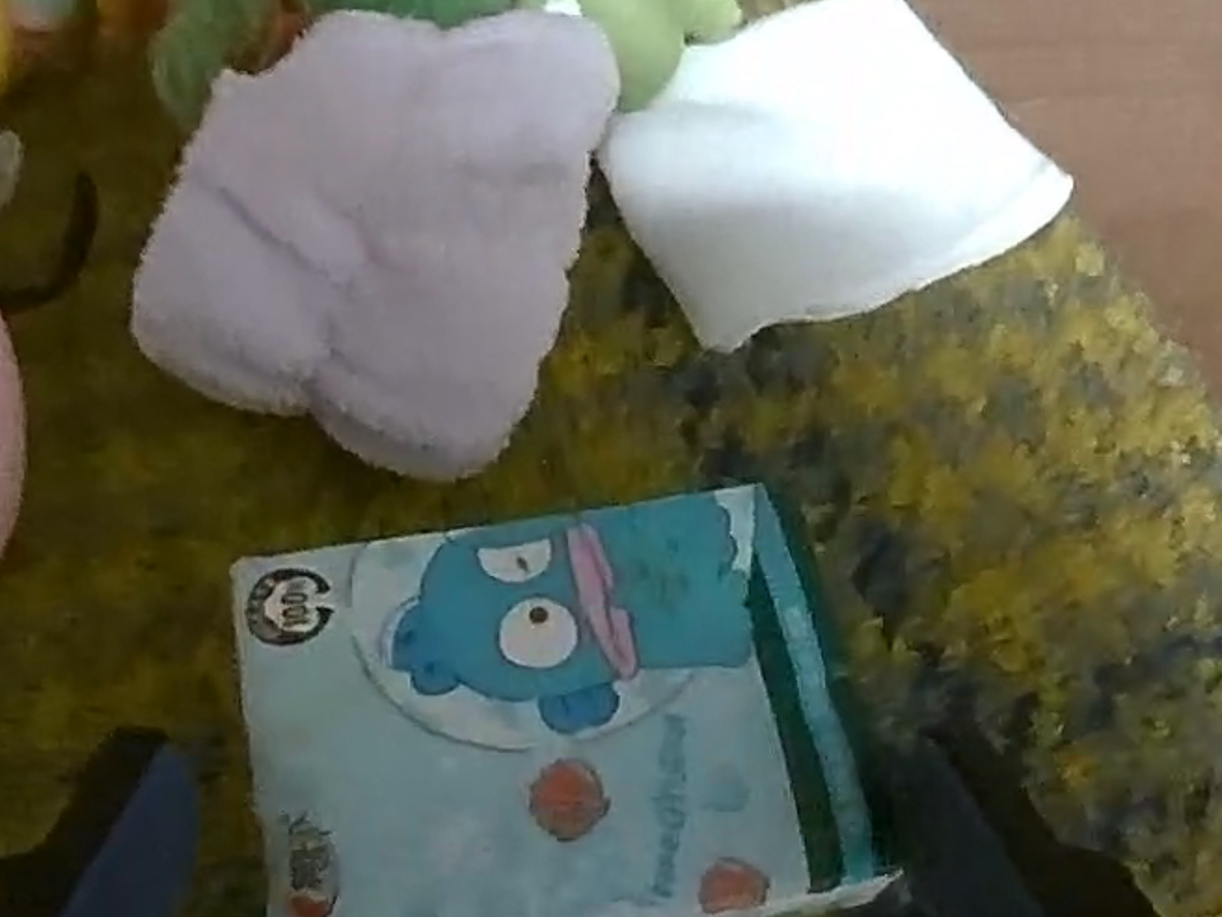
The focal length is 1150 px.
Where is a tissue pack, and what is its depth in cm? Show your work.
Location: (557, 731)
Endpoints: (252, 785), (841, 693)
Apparent span = √((841 − 252)² + (785 − 693)²) = 596 px
Real span ≈ 6.6 cm
Distance = focal length × real span / apparent span = 1150 × 6.6 / 596 = 12.7 cm
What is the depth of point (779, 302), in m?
0.185
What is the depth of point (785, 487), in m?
0.172
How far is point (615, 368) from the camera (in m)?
0.186
